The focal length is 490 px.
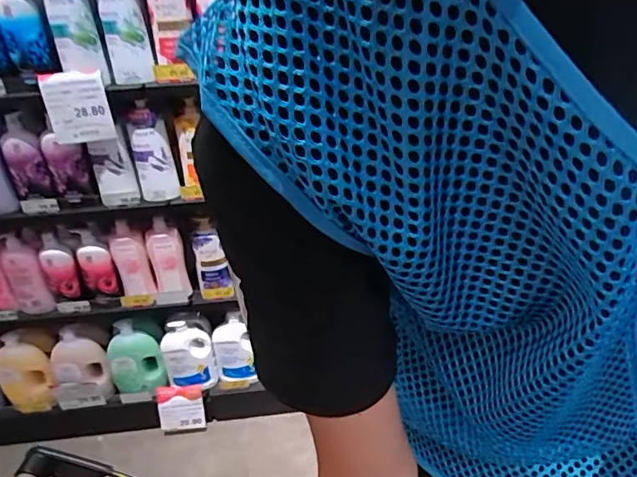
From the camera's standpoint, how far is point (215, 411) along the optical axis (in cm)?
164.2

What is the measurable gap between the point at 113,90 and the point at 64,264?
54.0cm

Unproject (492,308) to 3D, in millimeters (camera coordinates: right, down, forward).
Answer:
(102, 41, 287)

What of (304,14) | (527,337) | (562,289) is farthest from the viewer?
(527,337)

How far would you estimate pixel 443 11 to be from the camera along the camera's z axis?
18.7cm

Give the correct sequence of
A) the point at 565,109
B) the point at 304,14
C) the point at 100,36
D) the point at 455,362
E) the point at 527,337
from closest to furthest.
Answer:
the point at 565,109
the point at 304,14
the point at 527,337
the point at 455,362
the point at 100,36

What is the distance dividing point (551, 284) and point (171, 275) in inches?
51.77

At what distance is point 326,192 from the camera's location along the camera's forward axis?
221 millimetres

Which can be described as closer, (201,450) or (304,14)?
(304,14)

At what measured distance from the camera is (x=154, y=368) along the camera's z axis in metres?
1.60

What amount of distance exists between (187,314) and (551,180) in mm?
1492

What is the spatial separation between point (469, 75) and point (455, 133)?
2.6cm

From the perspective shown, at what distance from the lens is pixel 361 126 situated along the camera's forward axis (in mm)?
223

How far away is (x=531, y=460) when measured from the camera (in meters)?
0.41

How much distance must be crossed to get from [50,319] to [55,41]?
0.85 metres

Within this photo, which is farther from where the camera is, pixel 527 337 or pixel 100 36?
pixel 100 36

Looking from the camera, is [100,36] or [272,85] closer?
[272,85]

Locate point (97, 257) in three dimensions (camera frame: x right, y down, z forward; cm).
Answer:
(-62.7, 5.5, 139.6)

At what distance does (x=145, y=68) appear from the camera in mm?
1161

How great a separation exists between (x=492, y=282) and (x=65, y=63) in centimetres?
115.7

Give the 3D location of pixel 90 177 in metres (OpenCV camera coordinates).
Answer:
(-0.594, -0.157, 1.292)

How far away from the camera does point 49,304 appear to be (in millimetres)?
1507

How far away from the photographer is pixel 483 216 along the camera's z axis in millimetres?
249
